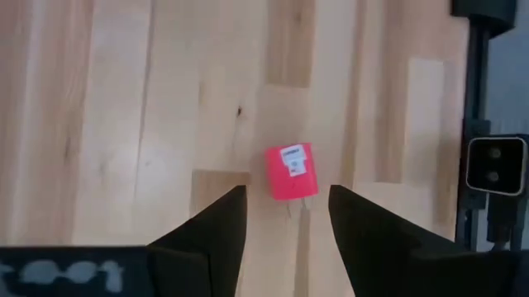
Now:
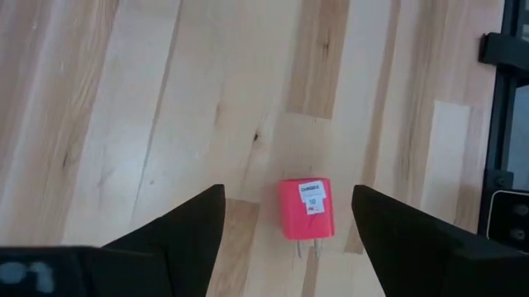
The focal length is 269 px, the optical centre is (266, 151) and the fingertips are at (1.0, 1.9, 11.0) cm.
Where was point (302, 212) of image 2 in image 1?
[285, 175]
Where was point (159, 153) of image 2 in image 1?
[151, 136]
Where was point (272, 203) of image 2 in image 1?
[260, 170]
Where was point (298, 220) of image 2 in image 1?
[283, 183]
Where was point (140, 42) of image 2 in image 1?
[120, 36]
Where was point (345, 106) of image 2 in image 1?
[321, 73]
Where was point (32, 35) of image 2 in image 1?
[18, 39]
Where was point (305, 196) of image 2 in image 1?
[287, 160]
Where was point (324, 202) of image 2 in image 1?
[305, 163]
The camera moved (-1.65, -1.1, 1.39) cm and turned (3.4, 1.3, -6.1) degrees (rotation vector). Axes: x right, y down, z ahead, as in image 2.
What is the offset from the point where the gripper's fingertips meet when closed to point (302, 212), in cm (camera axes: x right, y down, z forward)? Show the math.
Match in image 1: (285, 175)
Lens distortion: small
With the camera's turn undone = (285, 175) rotated by (-3.4, -1.3, 6.1) degrees = (275, 193)
Parallax in x = 275 − 302 = -27 px
Pixels from centre = 275 − 266 = 9 px
Depth = (focal length × move right − pixels from centre × move ahead) ÷ parallax = (269 × (-1.65) − 9 × 1.39) ÷ (-27) = (-443.85 − 12.51) ÷ (-27) = -456.36 ÷ (-27) = 16.9 cm
Right of the camera = (x − centre x) × depth ÷ focal length = (302 − 266) × 16.9 ÷ 269 = 2.3 cm
Down from the camera = (y − centre y) × depth ÷ focal length = (212 − 151) × 16.9 ÷ 269 = 3.8 cm
From the fingertips = (right, down, depth) − fingertips = (2.3, 3.8, 16.9) − (1.0, 1.9, 11.0) = (1.3, 1.9, 5.9) cm
Would closing now pinch that exact spot? no
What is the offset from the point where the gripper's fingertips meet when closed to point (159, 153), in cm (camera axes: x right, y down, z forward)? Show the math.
Match in image 1: (151, 136)
Lens distortion: small
With the camera's turn undone = (151, 136) rotated by (-3.4, -1.3, 6.1) degrees = (145, 139)
Parallax in x = 145 − 159 = -14 px
Pixels from centre = 145 − 266 = -121 px
Depth = (focal length × move right − pixels from centre × move ahead) ÷ parallax = (269 × (-1.65) − (-121) × 1.39) ÷ (-14) = (-443.85 − (-168.19)) ÷ (-14) = -275.66 ÷ (-14) = 19.7 cm
Right of the camera = (x − centre x) × depth ÷ focal length = (159 − 266) × 19.7 ÷ 269 = -7.8 cm
Down from the camera = (y − centre y) × depth ÷ focal length = (153 − 151) × 19.7 ÷ 269 = 0.1 cm
From the fingertips = (right, down, depth) − fingertips = (-7.8, 0.1, 19.7) − (1.0, 1.9, 11.0) = (-8.8, -1.8, 8.7) cm
Would closing now pinch that exact spot? no
